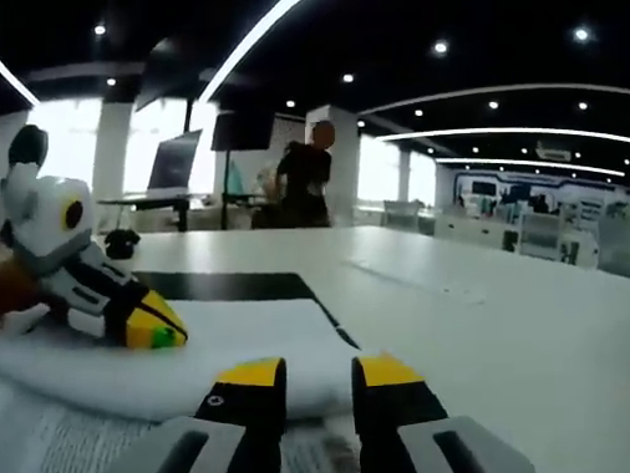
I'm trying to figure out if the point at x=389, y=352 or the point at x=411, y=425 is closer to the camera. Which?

the point at x=411, y=425

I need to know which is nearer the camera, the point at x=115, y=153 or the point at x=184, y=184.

the point at x=184, y=184

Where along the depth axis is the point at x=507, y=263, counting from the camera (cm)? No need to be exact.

54 centimetres

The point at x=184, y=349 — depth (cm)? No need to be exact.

17 centimetres

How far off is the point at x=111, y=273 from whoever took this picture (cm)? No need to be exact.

18 centimetres

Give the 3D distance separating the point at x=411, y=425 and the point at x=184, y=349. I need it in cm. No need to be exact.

18 centimetres

